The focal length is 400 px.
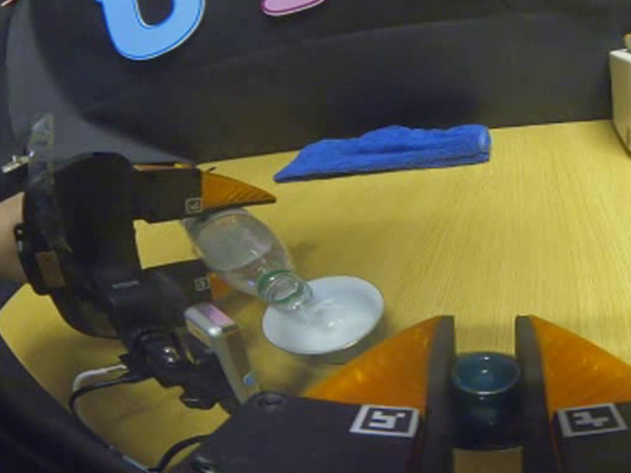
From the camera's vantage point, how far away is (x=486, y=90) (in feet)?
1.820

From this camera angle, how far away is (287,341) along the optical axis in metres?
0.247

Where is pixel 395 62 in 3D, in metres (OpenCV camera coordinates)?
(0.115, -0.327, 0.577)

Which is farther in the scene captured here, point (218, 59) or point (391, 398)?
point (218, 59)

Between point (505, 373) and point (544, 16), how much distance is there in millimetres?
601

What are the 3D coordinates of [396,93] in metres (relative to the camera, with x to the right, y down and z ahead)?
(0.128, -0.279, 0.618)

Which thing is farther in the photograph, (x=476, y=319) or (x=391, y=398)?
(x=476, y=319)

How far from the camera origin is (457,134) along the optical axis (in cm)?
57.3

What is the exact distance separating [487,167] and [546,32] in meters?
0.275

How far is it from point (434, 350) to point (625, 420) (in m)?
0.066

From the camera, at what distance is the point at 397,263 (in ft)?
1.200

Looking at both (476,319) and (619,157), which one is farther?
(619,157)

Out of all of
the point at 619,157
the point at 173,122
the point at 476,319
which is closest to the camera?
the point at 476,319

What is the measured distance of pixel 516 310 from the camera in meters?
0.253

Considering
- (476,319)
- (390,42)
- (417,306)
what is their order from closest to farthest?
(476,319) → (417,306) → (390,42)

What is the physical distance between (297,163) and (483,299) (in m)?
0.499

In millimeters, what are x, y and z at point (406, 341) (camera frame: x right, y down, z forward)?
(28, 41, 126)

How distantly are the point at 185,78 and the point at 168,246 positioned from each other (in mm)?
411

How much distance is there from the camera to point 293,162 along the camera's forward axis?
71.8cm

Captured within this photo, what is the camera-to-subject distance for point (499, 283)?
28.7 cm

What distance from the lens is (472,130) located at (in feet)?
1.869

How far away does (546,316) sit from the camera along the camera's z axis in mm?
235

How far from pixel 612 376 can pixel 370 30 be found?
25.12 inches
